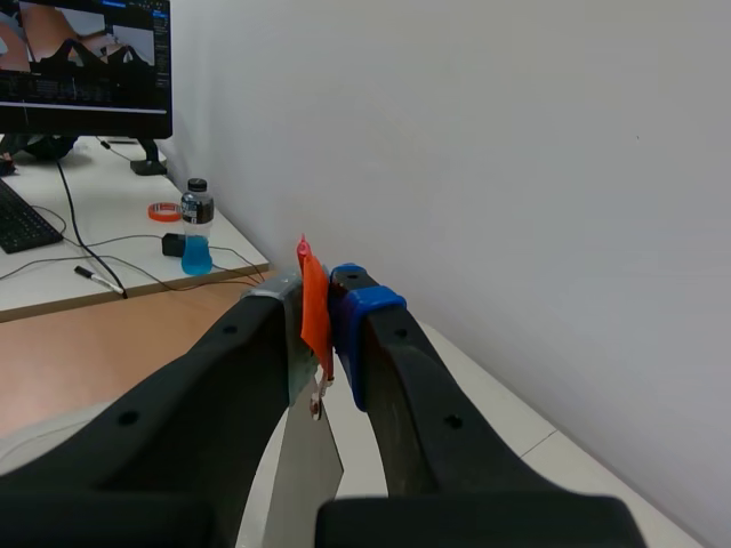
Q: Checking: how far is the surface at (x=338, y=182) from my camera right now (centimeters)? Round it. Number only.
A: 89
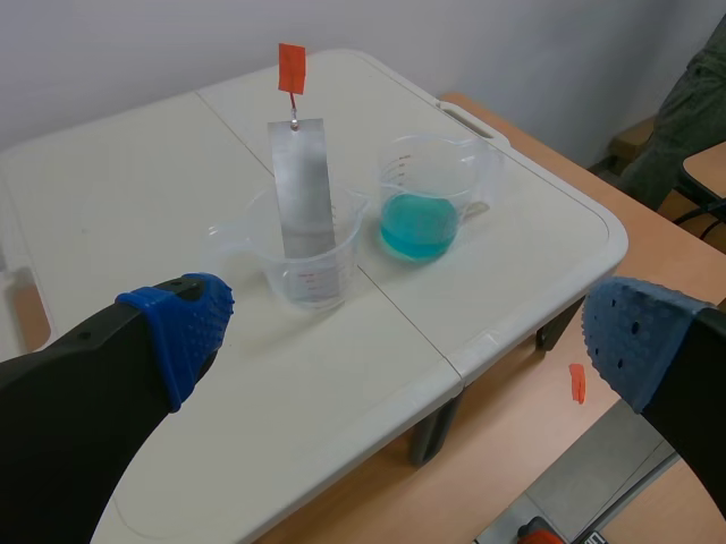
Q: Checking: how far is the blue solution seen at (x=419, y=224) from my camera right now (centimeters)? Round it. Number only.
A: 41
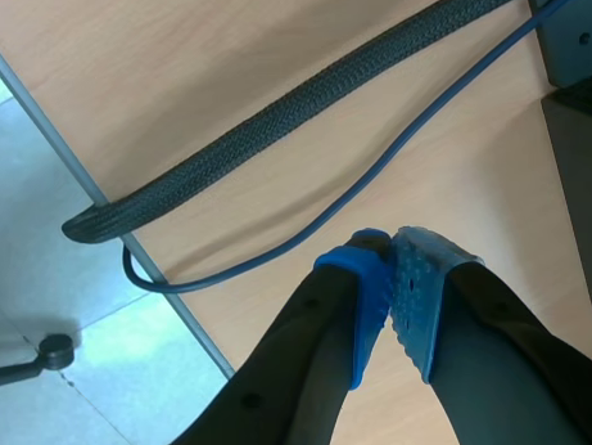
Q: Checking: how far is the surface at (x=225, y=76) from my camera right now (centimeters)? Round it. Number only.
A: 25
